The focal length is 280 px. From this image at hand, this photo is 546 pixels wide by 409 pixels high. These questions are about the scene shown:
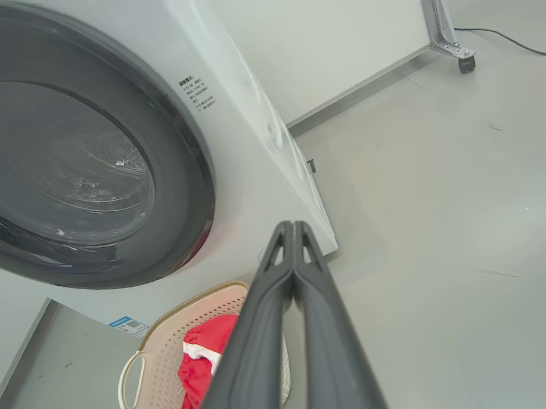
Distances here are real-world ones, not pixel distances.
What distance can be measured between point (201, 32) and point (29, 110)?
0.24m

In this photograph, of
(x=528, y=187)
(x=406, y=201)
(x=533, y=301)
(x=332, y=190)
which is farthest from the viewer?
(x=332, y=190)

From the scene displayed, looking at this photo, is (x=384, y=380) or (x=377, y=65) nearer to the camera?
(x=384, y=380)

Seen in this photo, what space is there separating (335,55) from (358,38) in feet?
0.26

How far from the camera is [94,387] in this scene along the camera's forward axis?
710 millimetres

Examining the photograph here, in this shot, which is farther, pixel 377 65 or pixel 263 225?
pixel 377 65

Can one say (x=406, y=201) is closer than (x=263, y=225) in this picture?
No

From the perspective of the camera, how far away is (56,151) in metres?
0.41

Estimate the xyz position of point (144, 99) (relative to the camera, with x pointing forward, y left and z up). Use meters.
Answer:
(0.307, 0.141, 0.115)

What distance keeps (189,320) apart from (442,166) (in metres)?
0.62

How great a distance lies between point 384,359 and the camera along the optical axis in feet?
1.34

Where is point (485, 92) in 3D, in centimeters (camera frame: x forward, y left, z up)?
(68.2, -54.3, 28.7)

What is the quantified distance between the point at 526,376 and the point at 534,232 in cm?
22.2

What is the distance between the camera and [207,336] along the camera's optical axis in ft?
1.58

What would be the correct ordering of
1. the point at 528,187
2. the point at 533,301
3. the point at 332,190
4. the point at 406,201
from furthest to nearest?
the point at 332,190 → the point at 406,201 → the point at 528,187 → the point at 533,301

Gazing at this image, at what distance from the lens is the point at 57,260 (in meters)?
0.47

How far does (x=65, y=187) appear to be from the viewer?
457 mm

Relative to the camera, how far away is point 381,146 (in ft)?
2.47

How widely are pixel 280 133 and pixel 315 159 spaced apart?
284 millimetres

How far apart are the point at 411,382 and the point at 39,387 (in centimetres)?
106.7

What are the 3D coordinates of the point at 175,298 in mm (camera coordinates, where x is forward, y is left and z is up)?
(588, 203, -197)

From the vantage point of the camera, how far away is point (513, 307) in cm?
36.5

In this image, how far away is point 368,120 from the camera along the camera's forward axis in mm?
866
